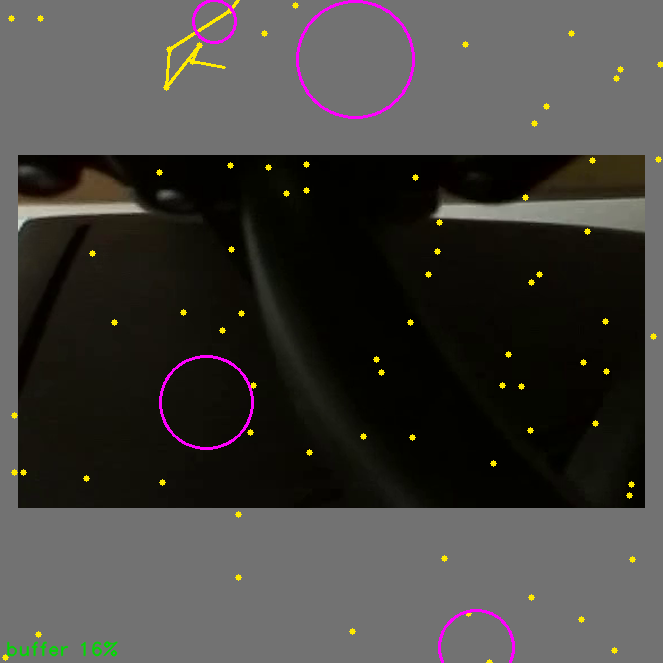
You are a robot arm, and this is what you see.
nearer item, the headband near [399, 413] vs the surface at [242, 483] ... The headband near [399, 413]
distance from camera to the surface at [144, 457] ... 26.9 cm
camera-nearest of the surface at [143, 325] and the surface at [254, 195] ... The surface at [254, 195]
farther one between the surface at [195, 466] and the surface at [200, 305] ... The surface at [200, 305]
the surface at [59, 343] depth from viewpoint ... 33.2 cm
